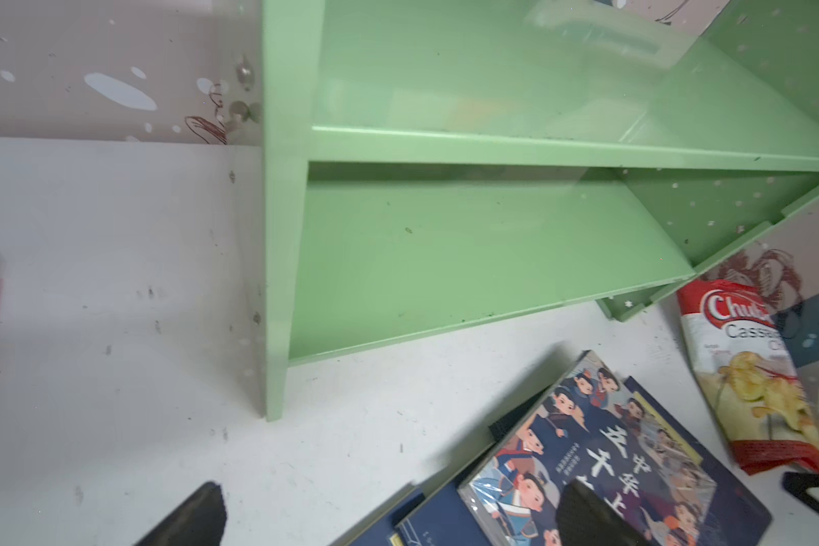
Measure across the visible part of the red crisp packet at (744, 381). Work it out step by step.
Physical span: about 13.4 cm
Edge pixels: (707, 399), (792, 360)
Span in the image = sqrt((792 - 707)^2 + (399 - 360)^2) = 94 px
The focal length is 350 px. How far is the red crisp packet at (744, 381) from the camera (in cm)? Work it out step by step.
Depth = focal length * physical span / span in the image = 350 * 13.4 / 94 = 49.9 cm
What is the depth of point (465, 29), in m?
0.18
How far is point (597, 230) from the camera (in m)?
0.40
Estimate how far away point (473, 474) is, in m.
0.31
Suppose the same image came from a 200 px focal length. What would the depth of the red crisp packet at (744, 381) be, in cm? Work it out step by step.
Depth = focal length * physical span / span in the image = 200 * 13.4 / 94 = 28.5 cm
